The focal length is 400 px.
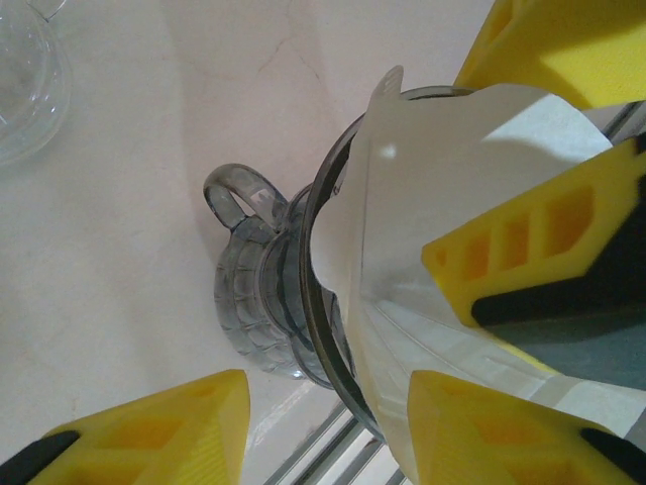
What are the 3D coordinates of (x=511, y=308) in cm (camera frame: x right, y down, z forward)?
(3.2, 1.1, 6.7)

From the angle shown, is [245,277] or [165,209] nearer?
[245,277]

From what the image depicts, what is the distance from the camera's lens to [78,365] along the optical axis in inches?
8.48

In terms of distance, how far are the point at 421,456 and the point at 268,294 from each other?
0.101 m

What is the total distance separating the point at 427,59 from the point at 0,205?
1.068ft

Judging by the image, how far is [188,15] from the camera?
0.269 metres

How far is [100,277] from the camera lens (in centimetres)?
22.6

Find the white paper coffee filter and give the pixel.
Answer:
(435, 193)

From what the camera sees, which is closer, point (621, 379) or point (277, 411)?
point (621, 379)

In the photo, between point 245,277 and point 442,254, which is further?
point 245,277

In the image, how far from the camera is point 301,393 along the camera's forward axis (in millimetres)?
257

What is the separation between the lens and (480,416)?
0.070 m

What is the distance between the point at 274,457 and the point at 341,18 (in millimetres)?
323

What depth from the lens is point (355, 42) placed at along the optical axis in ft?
1.038

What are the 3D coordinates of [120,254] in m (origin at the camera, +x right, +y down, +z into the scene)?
(-0.119, 0.007, 0.232)

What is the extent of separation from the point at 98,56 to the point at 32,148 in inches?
2.78

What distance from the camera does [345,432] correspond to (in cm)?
26.5

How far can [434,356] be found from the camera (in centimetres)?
14.5
